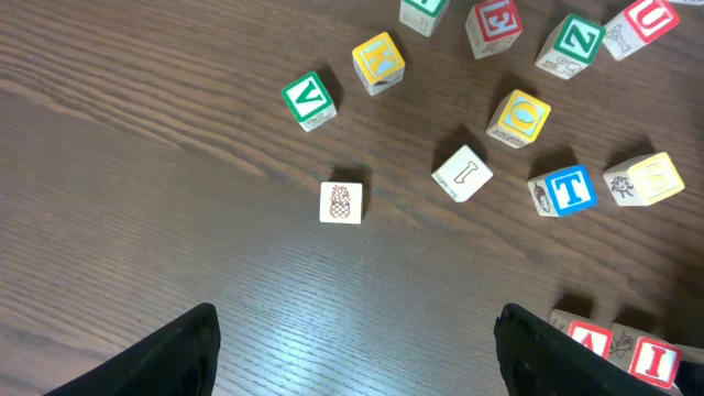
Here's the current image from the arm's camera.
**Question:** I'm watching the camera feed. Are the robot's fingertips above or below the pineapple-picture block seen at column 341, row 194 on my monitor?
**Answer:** Below.

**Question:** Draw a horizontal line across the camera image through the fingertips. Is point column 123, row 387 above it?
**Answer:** No.

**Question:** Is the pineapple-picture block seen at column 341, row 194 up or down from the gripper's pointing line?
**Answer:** Down.

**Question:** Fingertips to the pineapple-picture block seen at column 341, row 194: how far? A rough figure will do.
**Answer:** 17 cm.

